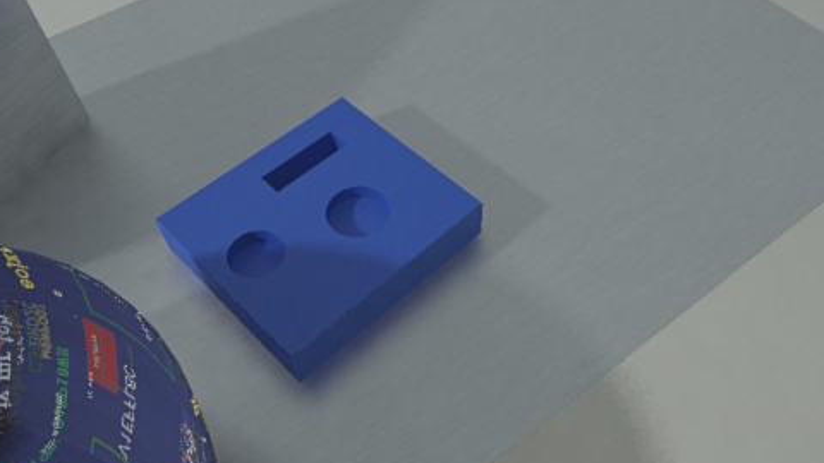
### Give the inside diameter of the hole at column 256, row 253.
2.1 cm

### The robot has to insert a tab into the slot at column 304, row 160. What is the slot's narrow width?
1.0 cm

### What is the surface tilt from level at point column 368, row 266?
0 deg

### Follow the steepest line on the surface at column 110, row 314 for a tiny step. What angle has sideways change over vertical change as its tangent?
10 deg

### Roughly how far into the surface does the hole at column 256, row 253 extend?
0.7 cm

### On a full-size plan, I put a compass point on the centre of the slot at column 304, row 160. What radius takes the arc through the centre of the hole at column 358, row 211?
3.4 cm

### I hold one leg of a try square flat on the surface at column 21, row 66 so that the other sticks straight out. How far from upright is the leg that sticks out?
90 deg

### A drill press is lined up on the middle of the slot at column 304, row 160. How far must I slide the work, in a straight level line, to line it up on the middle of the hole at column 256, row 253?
4.7 cm

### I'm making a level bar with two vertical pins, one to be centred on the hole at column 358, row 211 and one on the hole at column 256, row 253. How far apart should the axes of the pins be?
4.1 cm

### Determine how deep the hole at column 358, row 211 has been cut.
0.6 cm

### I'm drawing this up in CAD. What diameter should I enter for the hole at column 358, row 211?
2.5 cm

